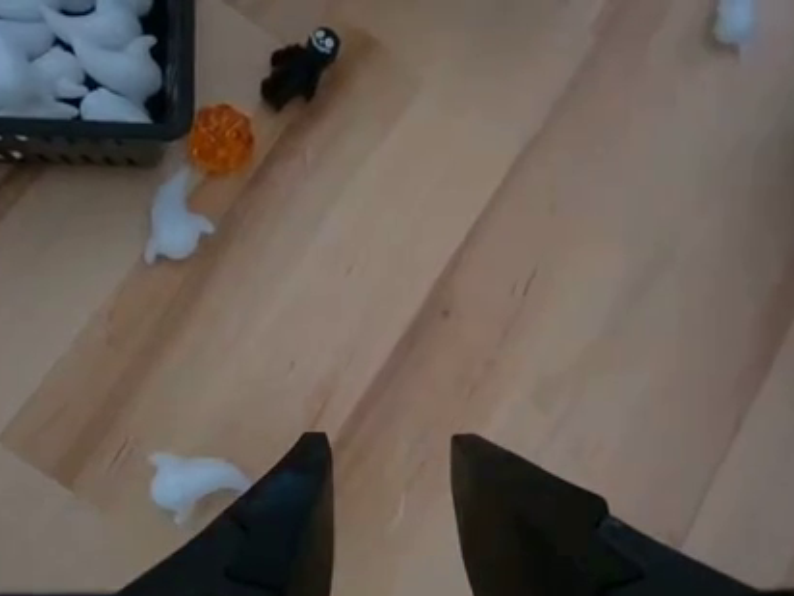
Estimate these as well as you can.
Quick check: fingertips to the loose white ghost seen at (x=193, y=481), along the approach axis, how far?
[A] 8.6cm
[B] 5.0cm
[A] 8.6cm
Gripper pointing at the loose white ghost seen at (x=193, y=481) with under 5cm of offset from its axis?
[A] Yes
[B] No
[B] No
